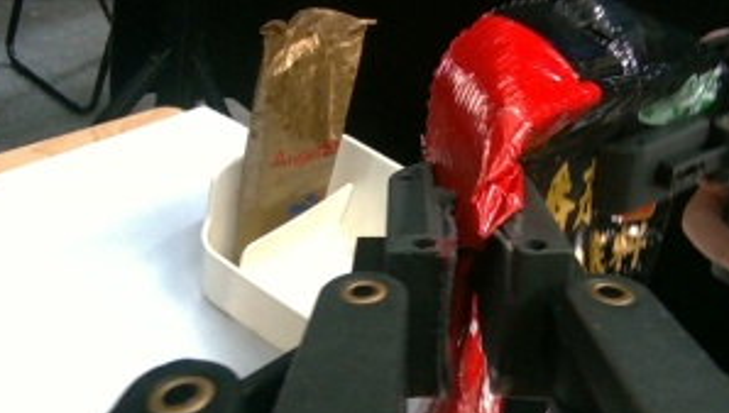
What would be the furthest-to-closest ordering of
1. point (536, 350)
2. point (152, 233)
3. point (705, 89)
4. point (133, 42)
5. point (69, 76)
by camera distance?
point (69, 76) > point (133, 42) > point (152, 233) > point (705, 89) > point (536, 350)

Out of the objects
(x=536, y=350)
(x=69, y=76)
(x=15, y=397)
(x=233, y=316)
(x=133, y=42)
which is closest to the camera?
(x=536, y=350)

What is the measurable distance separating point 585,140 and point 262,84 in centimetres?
21.2

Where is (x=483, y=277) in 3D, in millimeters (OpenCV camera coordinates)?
(20, 12, 86)

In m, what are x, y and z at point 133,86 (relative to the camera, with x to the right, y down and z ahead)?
(-0.592, -0.309, 1.407)

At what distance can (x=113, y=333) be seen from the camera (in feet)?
1.079

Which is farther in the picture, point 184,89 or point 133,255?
point 184,89

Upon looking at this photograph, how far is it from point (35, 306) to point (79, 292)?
2.4 centimetres

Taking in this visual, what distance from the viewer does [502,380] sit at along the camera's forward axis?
0.260ft

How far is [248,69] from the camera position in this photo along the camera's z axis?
141.2 centimetres

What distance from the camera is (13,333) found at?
31.2cm

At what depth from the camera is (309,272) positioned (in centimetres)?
40.9

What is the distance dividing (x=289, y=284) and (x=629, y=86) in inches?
11.61

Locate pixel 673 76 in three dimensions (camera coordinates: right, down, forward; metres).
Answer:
(0.090, -0.038, 0.147)

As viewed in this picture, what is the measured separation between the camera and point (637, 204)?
0.524 feet

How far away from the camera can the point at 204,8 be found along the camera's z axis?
137.0cm

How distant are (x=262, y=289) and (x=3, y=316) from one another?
5.73 inches

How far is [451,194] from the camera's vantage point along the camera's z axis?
9.5 centimetres

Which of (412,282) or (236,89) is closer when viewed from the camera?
(412,282)

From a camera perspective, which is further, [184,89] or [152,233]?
[184,89]

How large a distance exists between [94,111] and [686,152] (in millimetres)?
1750

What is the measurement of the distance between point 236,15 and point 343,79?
113.3 centimetres

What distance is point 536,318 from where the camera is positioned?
7.5 cm
